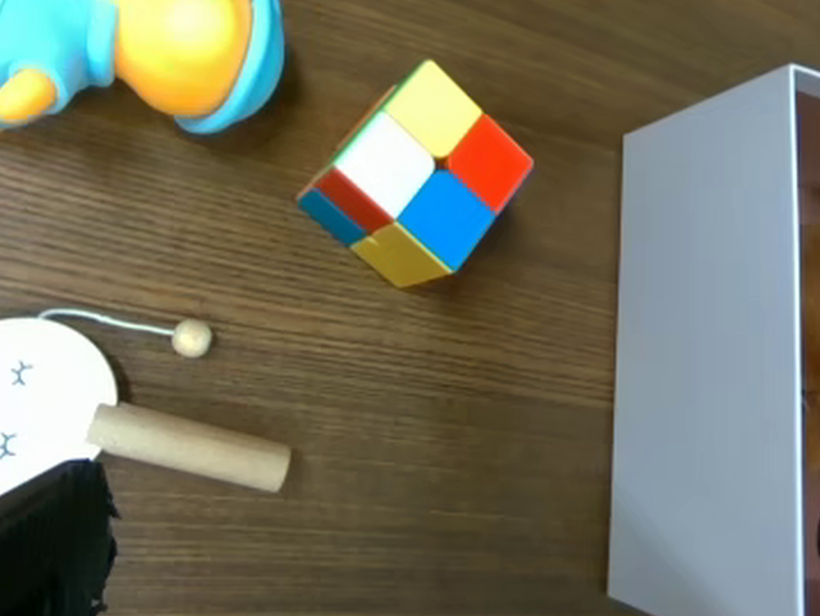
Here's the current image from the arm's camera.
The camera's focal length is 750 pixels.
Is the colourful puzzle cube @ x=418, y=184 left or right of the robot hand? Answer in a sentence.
Aligning the TCP with the colourful puzzle cube @ x=418, y=184 requires a shift to the left.
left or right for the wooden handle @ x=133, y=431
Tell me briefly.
The wooden handle @ x=133, y=431 is positioned to the gripper's left.
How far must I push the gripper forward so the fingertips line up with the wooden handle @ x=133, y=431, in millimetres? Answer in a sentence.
The forward distance from the fingertips along the tool axis to the wooden handle @ x=133, y=431 is 97 millimetres.
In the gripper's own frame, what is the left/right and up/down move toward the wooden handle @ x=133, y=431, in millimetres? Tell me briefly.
It's 97 millimetres left and 74 millimetres down.
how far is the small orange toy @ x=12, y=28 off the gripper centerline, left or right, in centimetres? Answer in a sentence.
Lining my fingers up with the small orange toy @ x=12, y=28 takes a sideways move of 11.5 centimetres left.
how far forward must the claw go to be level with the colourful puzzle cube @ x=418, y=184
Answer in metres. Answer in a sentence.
In the pointing direction, the distance still to close between the jaws and the colourful puzzle cube @ x=418, y=184 is 0.142 metres.
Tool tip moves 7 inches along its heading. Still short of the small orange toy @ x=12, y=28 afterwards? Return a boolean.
false
